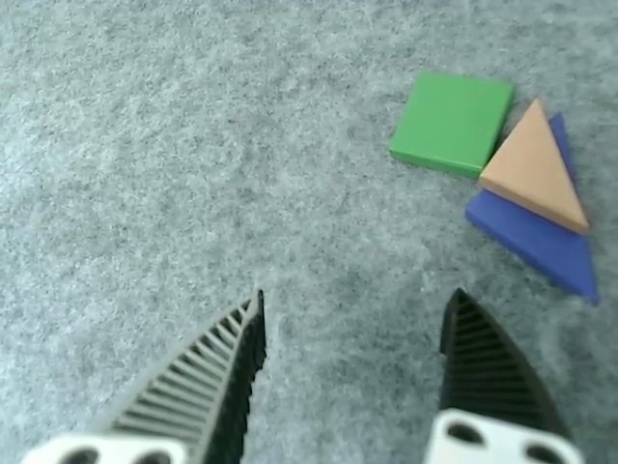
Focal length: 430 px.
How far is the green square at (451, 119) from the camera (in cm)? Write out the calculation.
Real size ≈ 3.8 cm
Edges: (434, 167), (467, 76)
Size in the image = √((467 − 434)² + (167 − 76)²) = 97 px
Depth = focal length × real size ÷ size in the image = 430 × 3.8 ÷ 97 = 16.8 cm
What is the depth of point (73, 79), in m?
0.247
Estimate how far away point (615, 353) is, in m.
0.130
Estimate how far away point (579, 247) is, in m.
0.137
